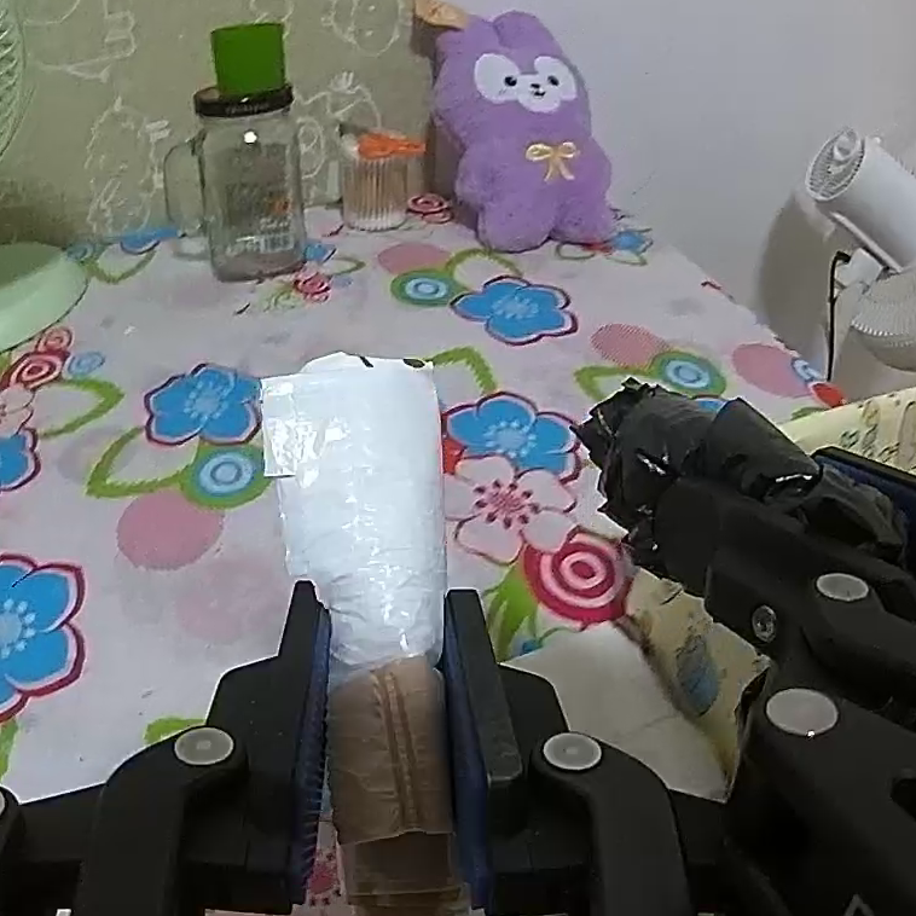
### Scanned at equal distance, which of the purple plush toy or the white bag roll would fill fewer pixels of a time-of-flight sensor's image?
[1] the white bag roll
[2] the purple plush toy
1

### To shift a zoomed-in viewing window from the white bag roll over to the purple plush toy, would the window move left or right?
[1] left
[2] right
2

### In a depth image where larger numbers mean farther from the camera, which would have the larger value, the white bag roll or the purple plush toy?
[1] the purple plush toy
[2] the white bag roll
1

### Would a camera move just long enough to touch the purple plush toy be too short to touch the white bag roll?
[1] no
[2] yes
1

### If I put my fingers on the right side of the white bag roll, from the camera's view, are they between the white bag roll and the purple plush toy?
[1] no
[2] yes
2

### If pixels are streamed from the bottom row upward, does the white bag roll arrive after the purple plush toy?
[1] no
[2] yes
1

